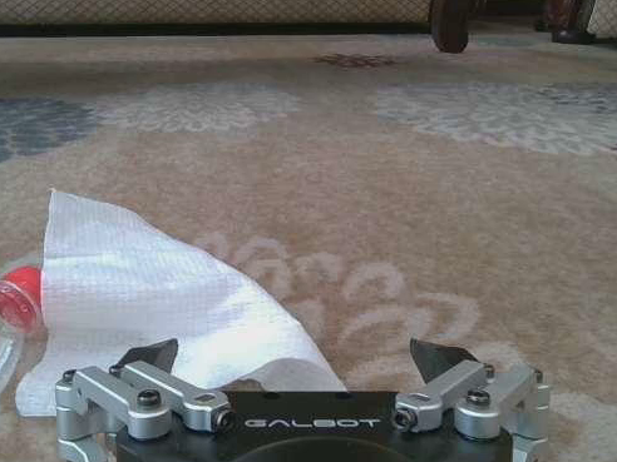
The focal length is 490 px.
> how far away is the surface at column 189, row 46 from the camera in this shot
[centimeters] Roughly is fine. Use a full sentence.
The range from the camera to the surface at column 189, row 46 is 140 centimeters.
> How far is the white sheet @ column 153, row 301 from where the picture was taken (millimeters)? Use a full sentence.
Along the camera's viewing axis, the white sheet @ column 153, row 301 is 267 millimeters out.
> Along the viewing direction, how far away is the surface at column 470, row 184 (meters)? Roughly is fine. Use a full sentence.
The estimated depth of the surface at column 470, row 184 from the camera is 0.50 meters.
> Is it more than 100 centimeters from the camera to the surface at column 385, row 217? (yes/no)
no
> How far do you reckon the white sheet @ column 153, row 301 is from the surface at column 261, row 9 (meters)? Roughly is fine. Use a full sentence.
The real-world distance between the white sheet @ column 153, row 301 and the surface at column 261, row 9 is approximately 1.60 meters.
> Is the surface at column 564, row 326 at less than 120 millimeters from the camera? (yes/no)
no
